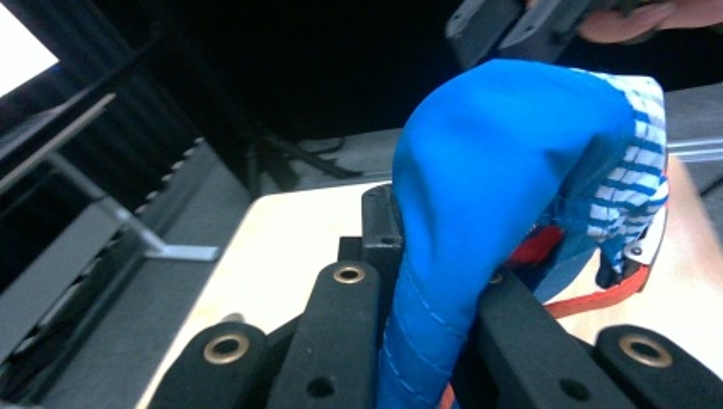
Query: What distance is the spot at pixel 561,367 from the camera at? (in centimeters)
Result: Depth: 5.4cm.
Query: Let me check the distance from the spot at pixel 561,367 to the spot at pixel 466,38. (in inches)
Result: approx 6.0in
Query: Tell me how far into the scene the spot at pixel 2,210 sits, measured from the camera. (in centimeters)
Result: I'd estimate 153.0cm.
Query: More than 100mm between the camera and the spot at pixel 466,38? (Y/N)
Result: Y
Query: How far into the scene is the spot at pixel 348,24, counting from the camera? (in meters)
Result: Roughly 1.213m.
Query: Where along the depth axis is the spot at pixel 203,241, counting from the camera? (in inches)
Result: I'd say 68.6in.
